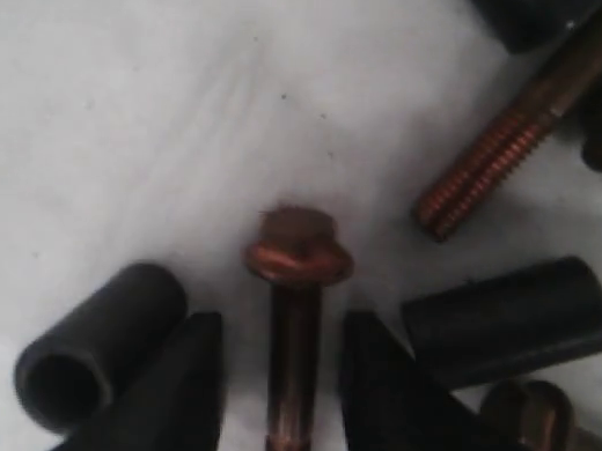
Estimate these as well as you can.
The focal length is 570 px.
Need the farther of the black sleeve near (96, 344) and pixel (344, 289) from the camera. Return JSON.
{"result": "pixel (344, 289)"}
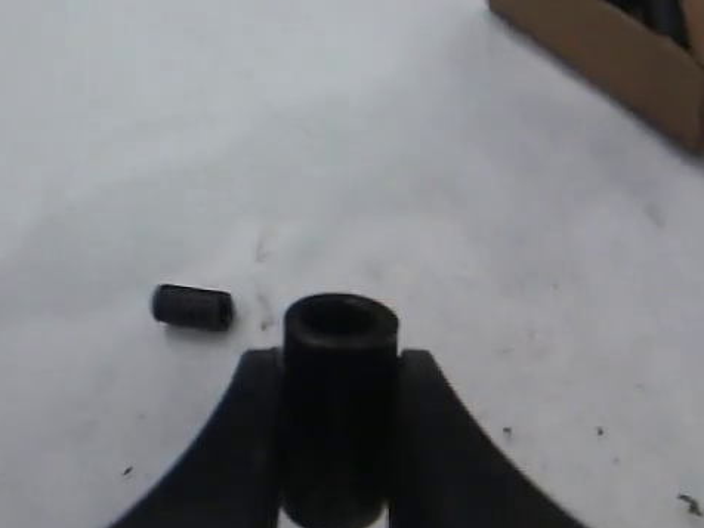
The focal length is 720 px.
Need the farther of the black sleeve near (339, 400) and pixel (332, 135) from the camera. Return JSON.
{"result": "pixel (332, 135)"}
